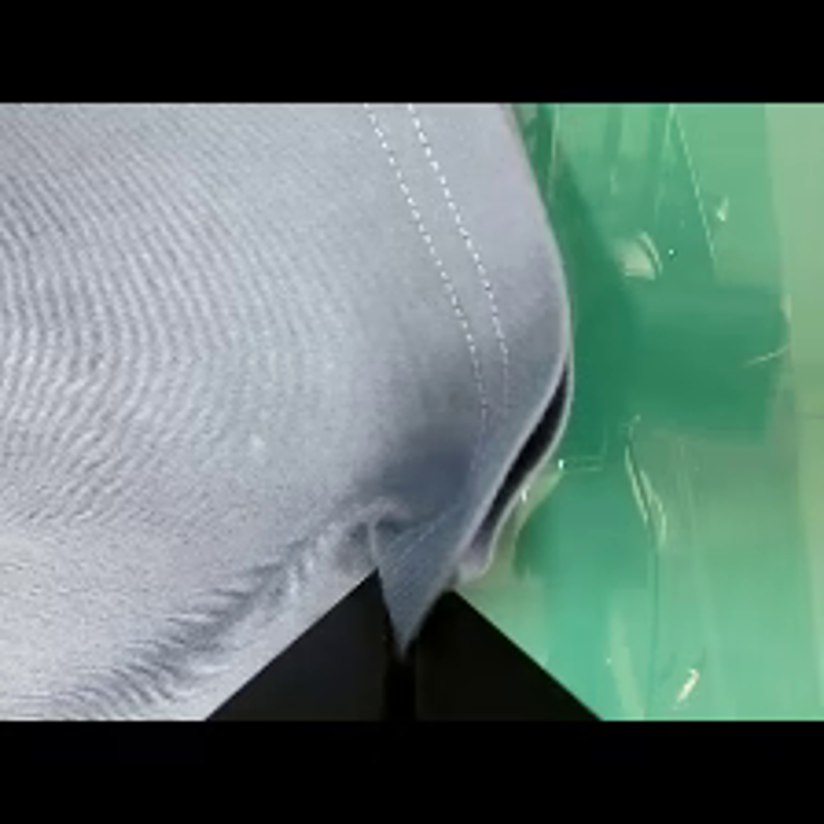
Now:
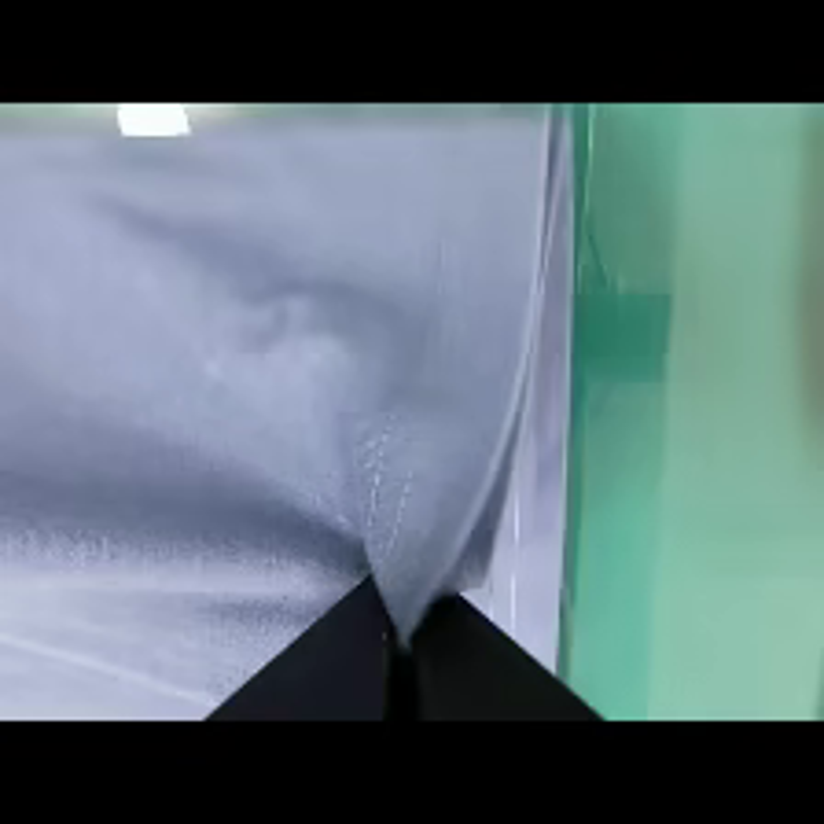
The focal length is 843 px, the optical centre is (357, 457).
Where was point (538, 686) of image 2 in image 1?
on the gripper
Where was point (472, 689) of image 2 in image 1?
on the gripper
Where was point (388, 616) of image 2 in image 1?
on the gripper
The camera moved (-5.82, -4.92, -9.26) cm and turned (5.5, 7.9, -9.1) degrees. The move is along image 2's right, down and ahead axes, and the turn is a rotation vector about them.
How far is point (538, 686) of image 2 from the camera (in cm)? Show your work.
Same point in image 1: it moves with the camera, so can't triangulate
Depth ≈ 11.2 cm
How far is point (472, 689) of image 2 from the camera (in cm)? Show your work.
Same point in image 1: it moves with the camera, so can't triangulate
Depth ≈ 11.1 cm
